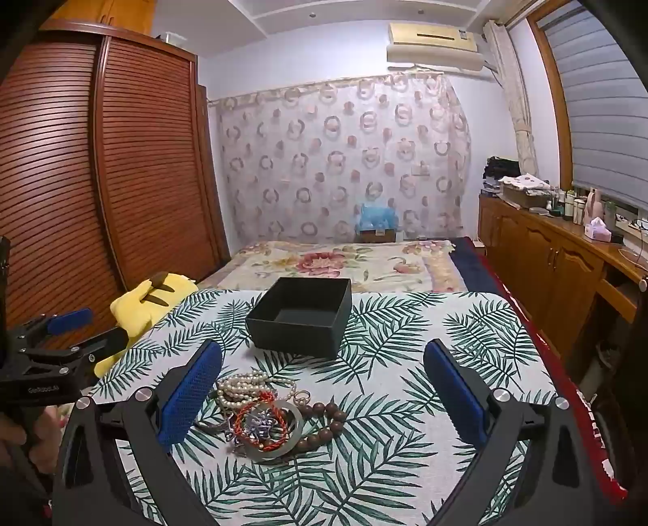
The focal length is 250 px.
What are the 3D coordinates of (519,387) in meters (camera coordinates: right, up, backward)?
(0.241, -0.141, -0.210)

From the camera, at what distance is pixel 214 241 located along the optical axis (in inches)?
56.95

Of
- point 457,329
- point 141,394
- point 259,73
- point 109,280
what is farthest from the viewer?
point 259,73

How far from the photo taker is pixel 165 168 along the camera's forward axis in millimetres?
975

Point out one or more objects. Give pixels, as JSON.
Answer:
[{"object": "pearl strand", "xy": [243, 384]}, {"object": "cluttered sideboard", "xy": [567, 243]}, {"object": "small ring", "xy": [302, 397]}, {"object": "red cord bracelet", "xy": [259, 425]}, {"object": "silver bangle", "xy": [298, 429]}, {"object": "wooden wardrobe", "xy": [101, 182]}]

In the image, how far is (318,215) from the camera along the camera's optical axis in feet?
7.308

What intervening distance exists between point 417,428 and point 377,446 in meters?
0.046

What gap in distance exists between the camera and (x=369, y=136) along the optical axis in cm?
188.2

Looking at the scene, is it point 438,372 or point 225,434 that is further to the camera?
point 225,434

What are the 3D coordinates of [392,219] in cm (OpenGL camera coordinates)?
(60.0, 45.7, -205.2)

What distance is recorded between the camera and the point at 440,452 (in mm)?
176

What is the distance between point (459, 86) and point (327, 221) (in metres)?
1.830

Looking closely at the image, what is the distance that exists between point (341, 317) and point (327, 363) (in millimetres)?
66

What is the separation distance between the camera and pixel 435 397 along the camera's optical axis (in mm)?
239

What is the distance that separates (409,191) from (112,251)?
213.6cm

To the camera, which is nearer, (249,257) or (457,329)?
(457,329)

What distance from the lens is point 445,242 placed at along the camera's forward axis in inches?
55.56

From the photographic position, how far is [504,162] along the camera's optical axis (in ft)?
4.977
